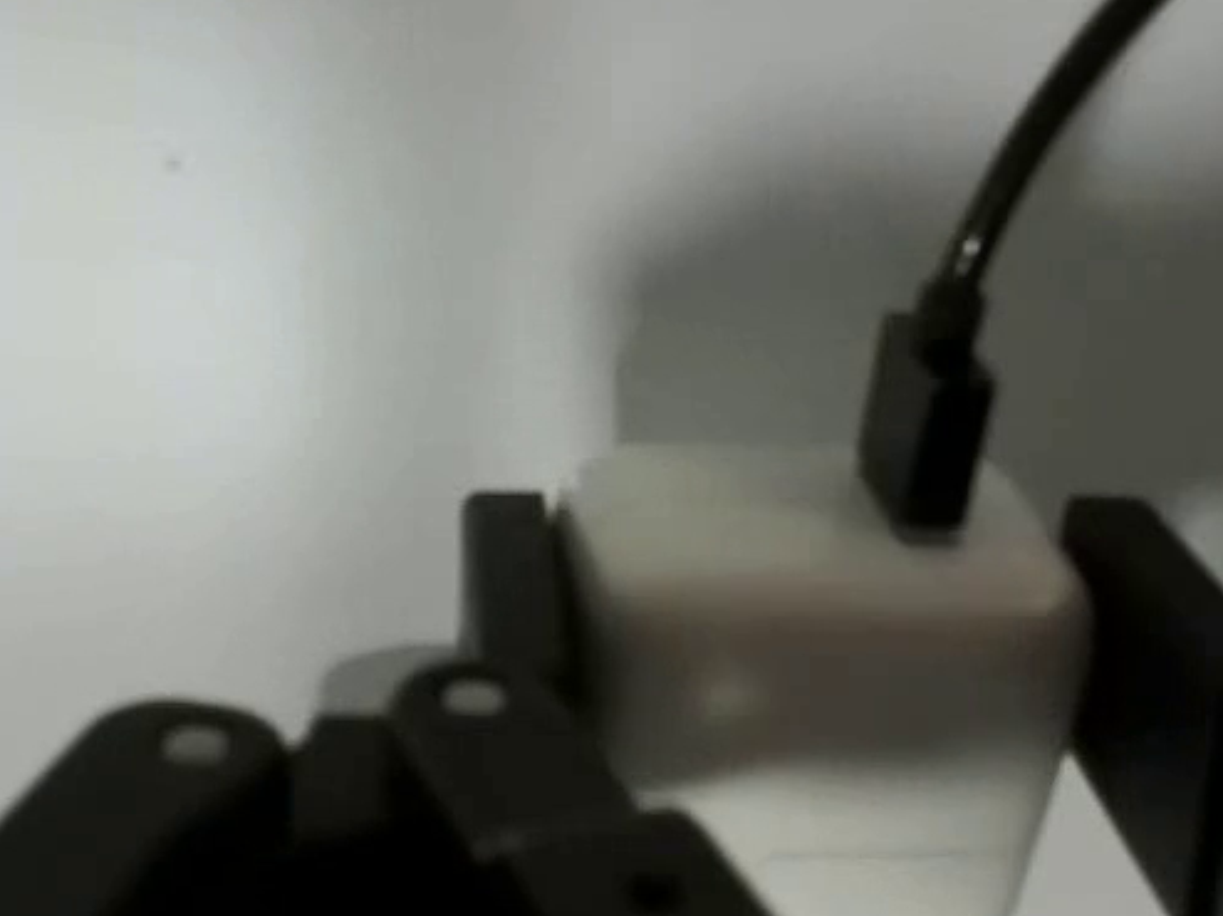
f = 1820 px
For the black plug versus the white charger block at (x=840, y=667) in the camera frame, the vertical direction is up.
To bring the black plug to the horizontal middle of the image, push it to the left.
